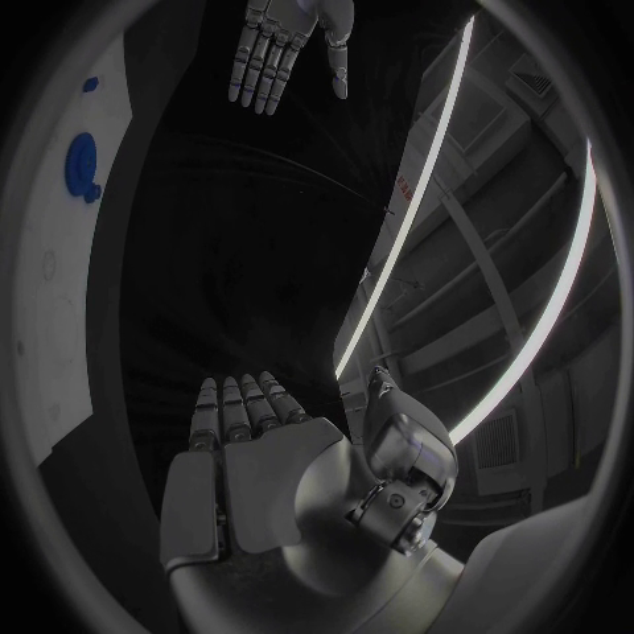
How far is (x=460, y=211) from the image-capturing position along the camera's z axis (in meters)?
1.40
